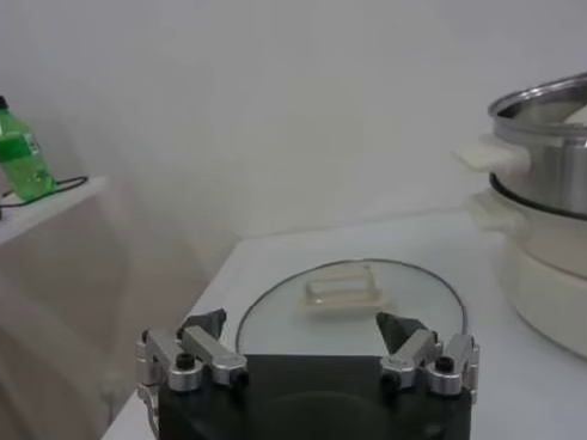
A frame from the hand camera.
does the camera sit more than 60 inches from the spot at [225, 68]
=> no
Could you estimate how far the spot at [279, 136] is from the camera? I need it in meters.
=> 0.732
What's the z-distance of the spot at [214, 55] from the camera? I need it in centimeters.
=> 69.6
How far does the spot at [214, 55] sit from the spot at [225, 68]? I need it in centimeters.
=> 2.9
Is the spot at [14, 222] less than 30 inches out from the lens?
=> yes
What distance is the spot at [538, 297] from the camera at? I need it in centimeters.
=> 37.8
